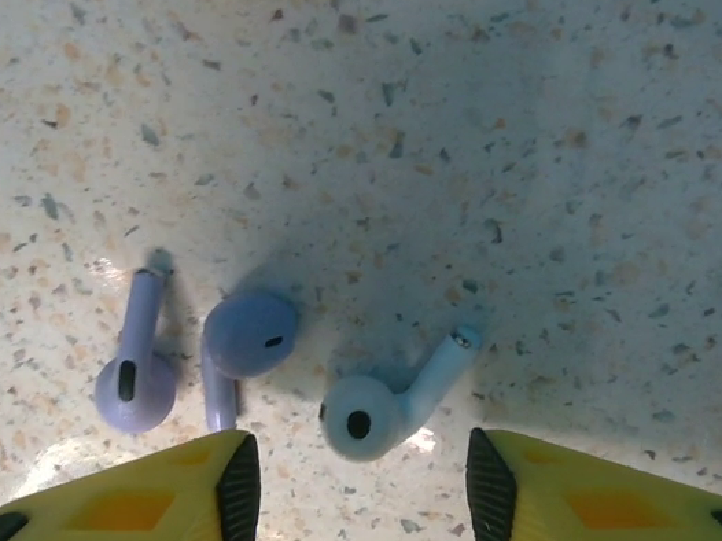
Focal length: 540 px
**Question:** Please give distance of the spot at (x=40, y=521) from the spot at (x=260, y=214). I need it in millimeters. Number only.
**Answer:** 56

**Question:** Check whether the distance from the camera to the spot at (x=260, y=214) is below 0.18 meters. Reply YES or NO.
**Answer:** YES

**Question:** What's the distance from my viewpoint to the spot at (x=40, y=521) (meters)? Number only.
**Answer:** 0.061

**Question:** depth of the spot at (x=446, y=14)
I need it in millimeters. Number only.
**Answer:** 83

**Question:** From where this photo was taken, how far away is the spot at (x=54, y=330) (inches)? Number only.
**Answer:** 4.4

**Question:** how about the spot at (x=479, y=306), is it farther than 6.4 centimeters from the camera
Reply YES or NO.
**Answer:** YES

